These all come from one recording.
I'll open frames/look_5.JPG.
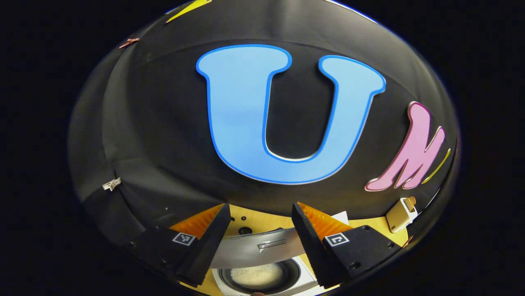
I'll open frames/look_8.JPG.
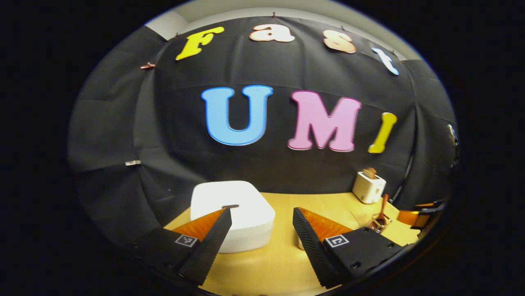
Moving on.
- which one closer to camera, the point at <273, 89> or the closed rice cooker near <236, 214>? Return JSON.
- {"estimate": "closed rice cooker near <236, 214>"}
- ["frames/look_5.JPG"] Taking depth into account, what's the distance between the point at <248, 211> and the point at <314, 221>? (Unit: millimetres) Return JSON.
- {"estimate_mm": 496}
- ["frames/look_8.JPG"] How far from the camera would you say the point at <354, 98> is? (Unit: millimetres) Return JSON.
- {"estimate_mm": 468}
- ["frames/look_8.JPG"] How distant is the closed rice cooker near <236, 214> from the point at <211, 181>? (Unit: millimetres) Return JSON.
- {"estimate_mm": 503}
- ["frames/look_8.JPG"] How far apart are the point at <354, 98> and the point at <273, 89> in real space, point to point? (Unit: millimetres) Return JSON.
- {"estimate_mm": 392}
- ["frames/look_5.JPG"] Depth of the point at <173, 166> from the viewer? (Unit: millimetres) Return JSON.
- {"estimate_mm": 360}
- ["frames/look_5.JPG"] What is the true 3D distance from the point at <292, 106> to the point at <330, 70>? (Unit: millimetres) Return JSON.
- {"estimate_mm": 99}
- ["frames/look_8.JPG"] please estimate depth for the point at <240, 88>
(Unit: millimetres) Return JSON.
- {"estimate_mm": 519}
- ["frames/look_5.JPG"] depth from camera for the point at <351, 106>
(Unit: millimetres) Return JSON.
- {"estimate_mm": 175}
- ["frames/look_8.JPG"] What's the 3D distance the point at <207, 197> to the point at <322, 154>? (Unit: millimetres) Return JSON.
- {"estimate_mm": 554}
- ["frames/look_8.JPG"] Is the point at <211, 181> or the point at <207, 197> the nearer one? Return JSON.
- {"estimate": "point at <207, 197>"}
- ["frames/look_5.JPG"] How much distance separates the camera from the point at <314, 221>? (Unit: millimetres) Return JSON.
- {"estimate_mm": 103}
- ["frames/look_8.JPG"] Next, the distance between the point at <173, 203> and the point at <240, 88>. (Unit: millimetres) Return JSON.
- {"estimate_mm": 888}
